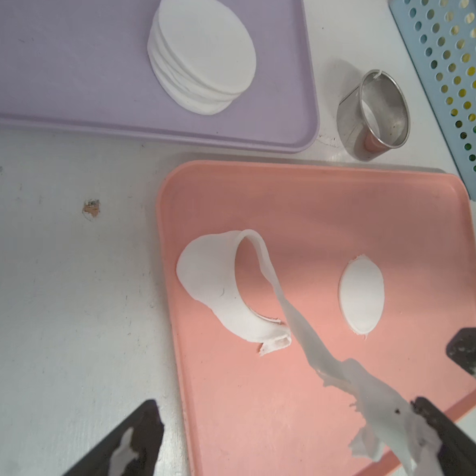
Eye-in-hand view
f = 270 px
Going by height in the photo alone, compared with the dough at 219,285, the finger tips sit lower.
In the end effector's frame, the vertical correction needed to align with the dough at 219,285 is 1.3 inches down.
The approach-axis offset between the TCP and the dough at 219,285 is 4.4 inches.
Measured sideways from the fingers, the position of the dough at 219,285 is 1.4 inches left.
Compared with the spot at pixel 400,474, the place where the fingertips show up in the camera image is higher.
